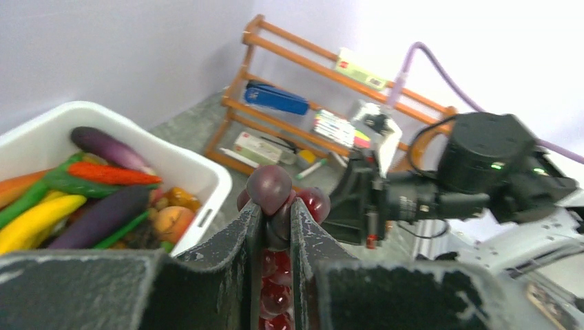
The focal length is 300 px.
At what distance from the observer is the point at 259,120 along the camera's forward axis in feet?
2.80

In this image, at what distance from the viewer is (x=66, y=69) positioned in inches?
17.73

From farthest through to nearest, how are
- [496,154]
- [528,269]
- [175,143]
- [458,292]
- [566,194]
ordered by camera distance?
[528,269] → [175,143] → [566,194] → [496,154] → [458,292]

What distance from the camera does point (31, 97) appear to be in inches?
16.98

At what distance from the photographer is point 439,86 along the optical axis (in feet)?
2.29

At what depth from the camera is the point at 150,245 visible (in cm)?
47.6

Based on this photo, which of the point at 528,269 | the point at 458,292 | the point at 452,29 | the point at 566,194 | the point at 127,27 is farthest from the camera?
the point at 528,269

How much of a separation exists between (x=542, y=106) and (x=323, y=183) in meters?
0.51

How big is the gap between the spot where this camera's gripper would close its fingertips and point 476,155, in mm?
195

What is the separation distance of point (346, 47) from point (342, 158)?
0.29 meters

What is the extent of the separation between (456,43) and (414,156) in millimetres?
265

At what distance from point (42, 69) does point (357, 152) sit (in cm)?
45.6

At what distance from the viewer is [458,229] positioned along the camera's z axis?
0.88 meters

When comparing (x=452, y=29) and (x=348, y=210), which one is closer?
(x=348, y=210)

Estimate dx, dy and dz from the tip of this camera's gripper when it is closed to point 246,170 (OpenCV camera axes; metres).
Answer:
(-0.101, -0.010, 0.561)

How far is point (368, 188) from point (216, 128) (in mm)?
573

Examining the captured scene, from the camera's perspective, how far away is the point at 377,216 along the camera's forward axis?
0.32 m

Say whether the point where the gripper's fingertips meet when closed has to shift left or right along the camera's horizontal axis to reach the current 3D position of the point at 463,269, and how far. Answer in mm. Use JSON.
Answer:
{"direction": "right", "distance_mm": 27}

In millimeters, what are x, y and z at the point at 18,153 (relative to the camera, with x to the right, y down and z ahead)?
(-406, -20, 438)

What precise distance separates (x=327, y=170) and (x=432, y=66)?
0.36 m

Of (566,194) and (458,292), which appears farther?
(566,194)

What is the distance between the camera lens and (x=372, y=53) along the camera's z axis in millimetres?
720

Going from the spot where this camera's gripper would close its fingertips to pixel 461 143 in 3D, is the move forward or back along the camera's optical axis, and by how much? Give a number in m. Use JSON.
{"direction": "forward", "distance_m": 0.109}

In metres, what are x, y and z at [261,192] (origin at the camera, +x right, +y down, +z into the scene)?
(-0.014, 0.012, 0.141)

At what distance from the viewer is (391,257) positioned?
71.9 cm

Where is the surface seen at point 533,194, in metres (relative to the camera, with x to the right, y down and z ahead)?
(0.239, 0.028, 0.290)

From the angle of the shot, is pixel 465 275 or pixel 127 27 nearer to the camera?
pixel 465 275
